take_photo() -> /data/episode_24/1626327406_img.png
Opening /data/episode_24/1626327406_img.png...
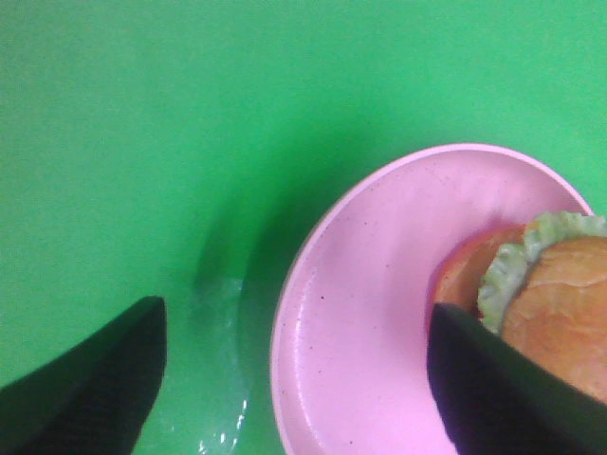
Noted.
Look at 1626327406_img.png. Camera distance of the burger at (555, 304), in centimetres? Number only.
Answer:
19.8
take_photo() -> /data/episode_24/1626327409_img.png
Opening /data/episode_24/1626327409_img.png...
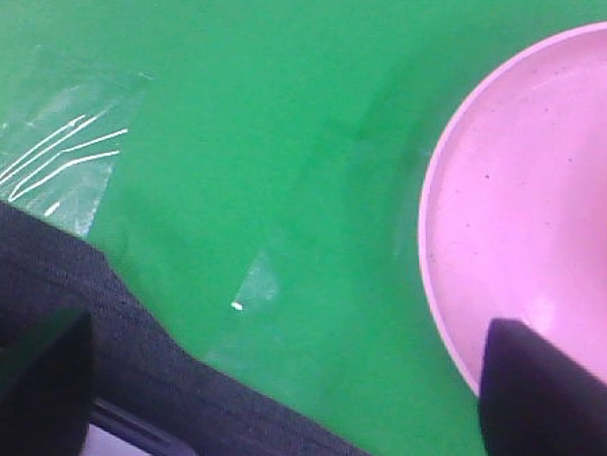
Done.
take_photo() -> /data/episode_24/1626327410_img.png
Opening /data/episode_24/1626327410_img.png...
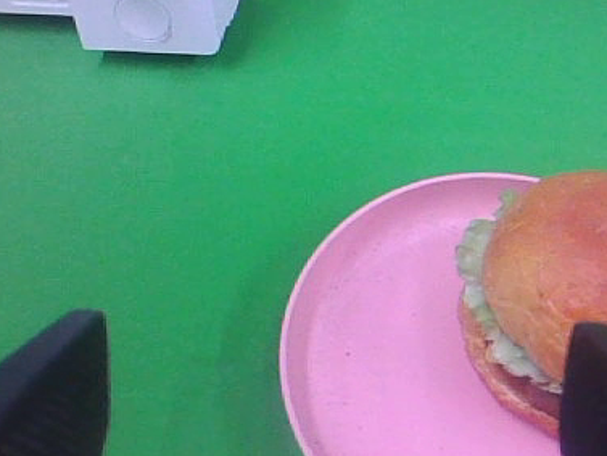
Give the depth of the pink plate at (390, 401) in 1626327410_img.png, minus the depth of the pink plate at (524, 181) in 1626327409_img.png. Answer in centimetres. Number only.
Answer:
6.8
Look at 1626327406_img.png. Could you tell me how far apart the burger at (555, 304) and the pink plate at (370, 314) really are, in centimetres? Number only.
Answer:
8.3
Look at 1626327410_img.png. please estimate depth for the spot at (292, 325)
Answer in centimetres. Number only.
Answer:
39.1
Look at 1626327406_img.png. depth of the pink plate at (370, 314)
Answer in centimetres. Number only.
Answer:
24.0
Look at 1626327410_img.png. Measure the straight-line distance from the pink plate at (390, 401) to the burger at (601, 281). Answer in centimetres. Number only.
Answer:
12.6
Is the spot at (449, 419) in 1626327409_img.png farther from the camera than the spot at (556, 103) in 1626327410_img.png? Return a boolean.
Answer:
false
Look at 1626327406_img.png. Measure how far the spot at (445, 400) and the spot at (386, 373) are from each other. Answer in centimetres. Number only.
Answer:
14.3
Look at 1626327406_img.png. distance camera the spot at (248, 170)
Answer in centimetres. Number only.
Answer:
22.7
